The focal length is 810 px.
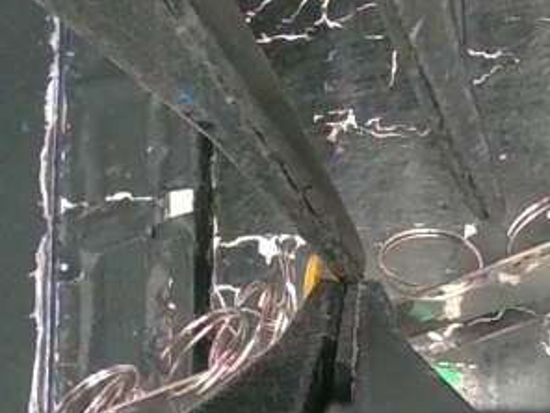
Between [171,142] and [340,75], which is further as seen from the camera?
[171,142]

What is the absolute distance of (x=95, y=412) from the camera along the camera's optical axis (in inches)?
12.66

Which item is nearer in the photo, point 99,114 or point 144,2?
point 144,2

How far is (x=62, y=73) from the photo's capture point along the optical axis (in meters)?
0.353

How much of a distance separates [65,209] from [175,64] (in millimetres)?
233

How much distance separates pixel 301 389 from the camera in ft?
0.301

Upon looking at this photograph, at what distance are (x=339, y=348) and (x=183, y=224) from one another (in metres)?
0.217

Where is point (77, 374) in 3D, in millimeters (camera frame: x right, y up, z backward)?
(-76, -65, -327)

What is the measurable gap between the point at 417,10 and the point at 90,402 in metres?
0.249

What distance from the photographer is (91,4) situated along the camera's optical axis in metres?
0.114

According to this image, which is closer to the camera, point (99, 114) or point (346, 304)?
point (346, 304)

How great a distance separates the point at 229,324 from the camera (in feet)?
0.996

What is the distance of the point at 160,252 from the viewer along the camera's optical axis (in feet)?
1.054

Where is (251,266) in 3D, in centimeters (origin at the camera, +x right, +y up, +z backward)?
(-0.8, -2.2, -30.2)

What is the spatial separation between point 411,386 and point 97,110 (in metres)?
0.274

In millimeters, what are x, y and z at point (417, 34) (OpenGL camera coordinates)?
(21, 26, -118)

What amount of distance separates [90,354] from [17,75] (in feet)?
0.407

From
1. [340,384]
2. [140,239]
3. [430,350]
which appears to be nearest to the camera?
[340,384]

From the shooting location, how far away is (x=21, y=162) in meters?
0.352

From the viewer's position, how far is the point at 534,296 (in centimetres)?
25.8

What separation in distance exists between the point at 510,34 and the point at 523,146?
0.041 metres

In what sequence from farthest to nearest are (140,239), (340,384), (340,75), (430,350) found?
1. (140,239)
2. (340,75)
3. (430,350)
4. (340,384)

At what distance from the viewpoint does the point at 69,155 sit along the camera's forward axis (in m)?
0.345
